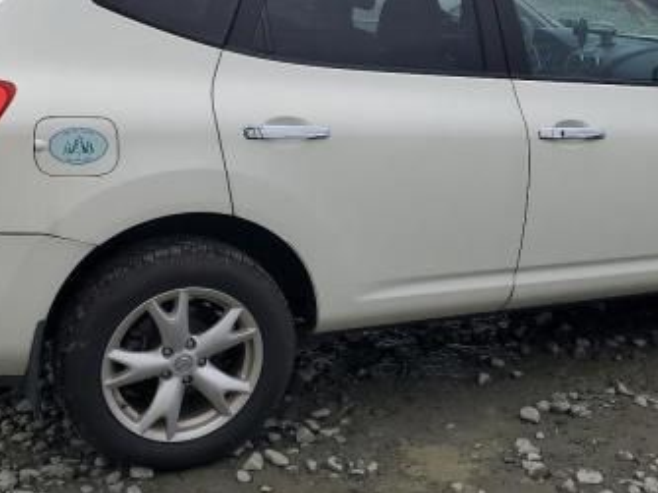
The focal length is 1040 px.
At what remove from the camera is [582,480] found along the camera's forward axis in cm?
338

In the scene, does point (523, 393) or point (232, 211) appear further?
point (523, 393)

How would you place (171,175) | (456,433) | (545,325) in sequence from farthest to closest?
(545,325) → (456,433) → (171,175)

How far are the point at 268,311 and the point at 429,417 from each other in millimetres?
851

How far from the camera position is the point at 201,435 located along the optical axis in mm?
3374

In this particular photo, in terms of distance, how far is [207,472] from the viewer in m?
3.42

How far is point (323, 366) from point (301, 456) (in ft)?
2.36

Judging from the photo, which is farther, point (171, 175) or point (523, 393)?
point (523, 393)

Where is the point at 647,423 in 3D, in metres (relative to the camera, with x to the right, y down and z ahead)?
(1.15, 0.64, 3.76)

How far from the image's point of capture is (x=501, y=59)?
3593mm

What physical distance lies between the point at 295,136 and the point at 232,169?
0.23m

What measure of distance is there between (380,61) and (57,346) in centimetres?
137

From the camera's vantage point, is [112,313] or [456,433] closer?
[112,313]

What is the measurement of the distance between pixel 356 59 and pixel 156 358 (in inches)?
45.3

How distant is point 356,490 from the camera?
3.34 m

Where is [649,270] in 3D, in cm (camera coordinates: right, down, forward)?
(122, 9, 394)

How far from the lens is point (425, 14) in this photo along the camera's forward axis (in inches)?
139

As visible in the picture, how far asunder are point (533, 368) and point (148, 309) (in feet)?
5.65

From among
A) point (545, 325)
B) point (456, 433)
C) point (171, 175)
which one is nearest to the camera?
point (171, 175)

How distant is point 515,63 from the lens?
3.61m

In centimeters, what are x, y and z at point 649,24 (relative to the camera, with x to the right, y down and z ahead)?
(123, -85, 391)

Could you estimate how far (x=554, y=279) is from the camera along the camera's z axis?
149 inches

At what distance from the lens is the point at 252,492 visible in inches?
131
